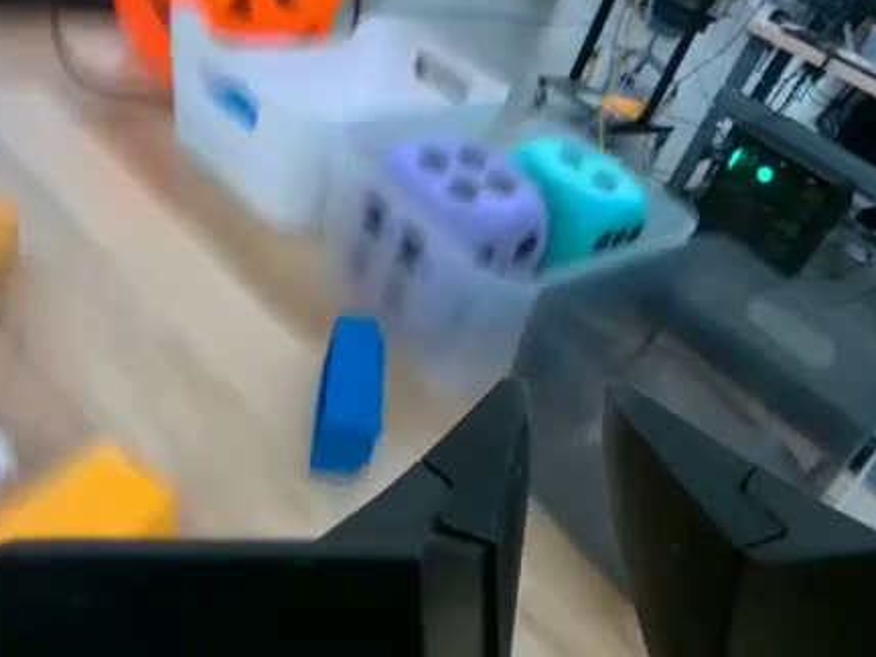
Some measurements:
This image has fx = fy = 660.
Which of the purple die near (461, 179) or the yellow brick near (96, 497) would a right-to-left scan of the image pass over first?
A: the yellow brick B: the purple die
B: the purple die
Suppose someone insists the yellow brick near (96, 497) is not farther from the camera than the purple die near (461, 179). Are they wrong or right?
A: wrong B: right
B: right
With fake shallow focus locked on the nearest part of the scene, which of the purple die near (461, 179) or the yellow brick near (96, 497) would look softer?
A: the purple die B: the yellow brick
A: the purple die
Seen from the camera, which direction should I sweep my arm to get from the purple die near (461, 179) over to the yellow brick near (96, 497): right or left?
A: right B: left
B: left
